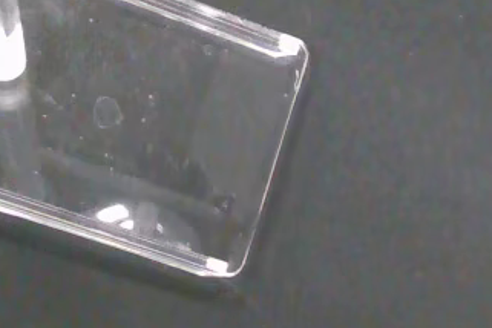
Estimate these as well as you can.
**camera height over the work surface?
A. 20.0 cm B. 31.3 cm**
B.

